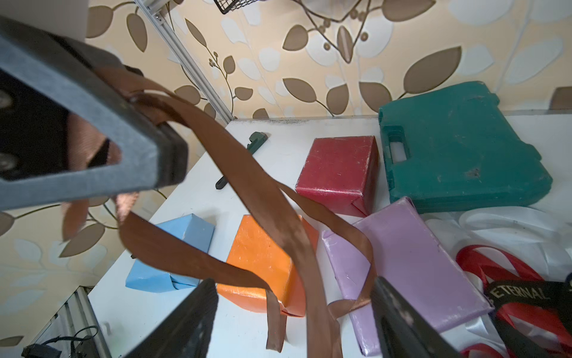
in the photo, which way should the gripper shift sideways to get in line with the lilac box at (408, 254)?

Right

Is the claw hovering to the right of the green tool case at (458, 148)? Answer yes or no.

No

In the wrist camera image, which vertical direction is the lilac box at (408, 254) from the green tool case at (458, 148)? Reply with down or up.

Down

